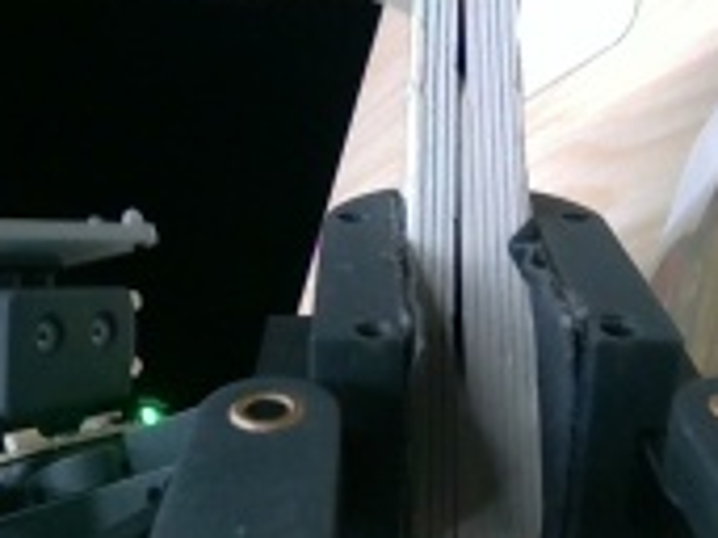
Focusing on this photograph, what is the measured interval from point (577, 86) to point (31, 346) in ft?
0.641

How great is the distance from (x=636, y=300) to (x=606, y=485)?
0.056 ft

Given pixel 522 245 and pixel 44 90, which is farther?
pixel 44 90

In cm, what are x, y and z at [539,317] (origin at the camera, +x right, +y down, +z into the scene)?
(1.8, 0.5, 9.2)

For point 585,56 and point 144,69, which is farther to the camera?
point 144,69

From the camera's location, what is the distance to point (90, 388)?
23.5 cm

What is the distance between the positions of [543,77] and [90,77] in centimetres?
60.9

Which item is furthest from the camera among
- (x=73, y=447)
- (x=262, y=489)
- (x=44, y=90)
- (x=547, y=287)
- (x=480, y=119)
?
(x=44, y=90)

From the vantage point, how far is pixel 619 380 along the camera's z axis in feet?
0.260

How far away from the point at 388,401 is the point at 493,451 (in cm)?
1.7

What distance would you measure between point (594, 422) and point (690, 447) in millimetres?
11

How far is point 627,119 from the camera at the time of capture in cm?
27.2

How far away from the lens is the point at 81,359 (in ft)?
0.771

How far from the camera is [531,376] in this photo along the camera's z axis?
9.3 centimetres

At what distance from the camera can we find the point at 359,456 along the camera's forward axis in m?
0.082

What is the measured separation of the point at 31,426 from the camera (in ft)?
0.715

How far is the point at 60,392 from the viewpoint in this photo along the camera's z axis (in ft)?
0.743

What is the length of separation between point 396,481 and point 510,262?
1.12 inches

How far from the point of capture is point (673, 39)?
0.261 metres

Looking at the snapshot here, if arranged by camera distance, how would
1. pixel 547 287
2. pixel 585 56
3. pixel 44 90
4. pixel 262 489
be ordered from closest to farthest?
1. pixel 262 489
2. pixel 547 287
3. pixel 585 56
4. pixel 44 90

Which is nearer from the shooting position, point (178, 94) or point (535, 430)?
point (535, 430)

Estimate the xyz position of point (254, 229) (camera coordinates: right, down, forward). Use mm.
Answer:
(-102, -40, 895)

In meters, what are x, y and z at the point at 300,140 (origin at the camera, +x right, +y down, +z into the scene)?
(-0.058, -0.128, 0.903)
